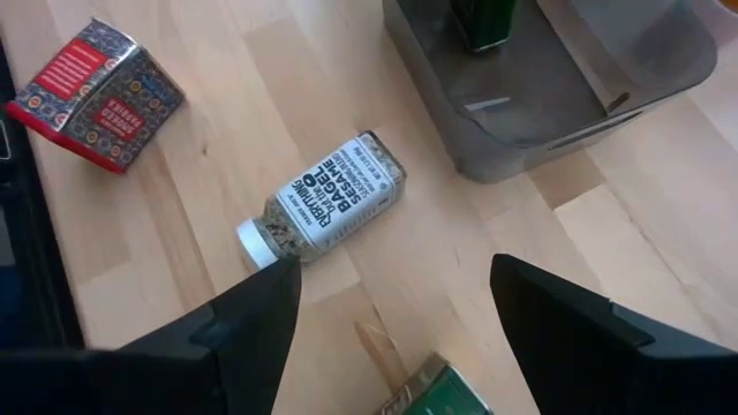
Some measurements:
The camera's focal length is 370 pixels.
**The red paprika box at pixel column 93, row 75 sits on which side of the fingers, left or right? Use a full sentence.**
With the gripper as reference, the red paprika box at pixel column 93, row 75 sits to the left.

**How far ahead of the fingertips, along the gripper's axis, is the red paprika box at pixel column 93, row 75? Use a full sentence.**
The fingertips would come level with the red paprika box at pixel column 93, row 75 after a forward move of 149 millimeters.

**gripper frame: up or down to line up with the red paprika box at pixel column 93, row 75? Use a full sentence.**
In the gripper's own frame, the vertical direction toward the red paprika box at pixel column 93, row 75 is up.

